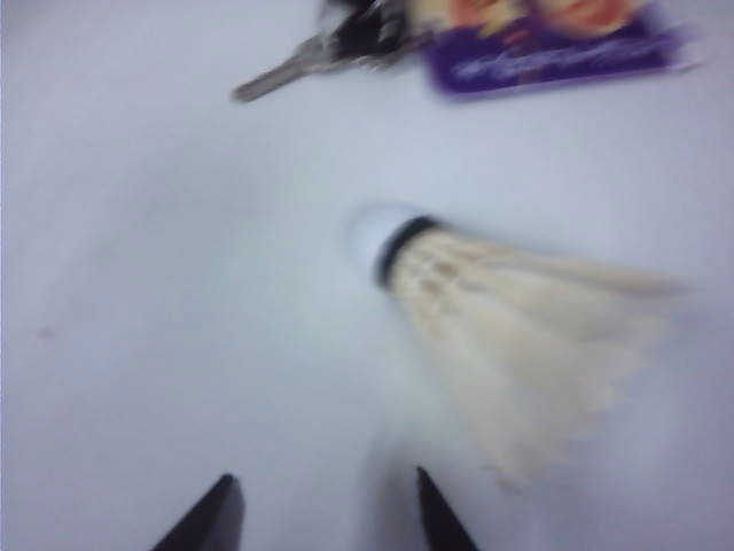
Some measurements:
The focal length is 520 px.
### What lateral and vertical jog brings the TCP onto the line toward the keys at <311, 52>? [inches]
left: 0.7 in, up: 2.2 in

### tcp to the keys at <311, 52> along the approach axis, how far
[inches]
6.3 in

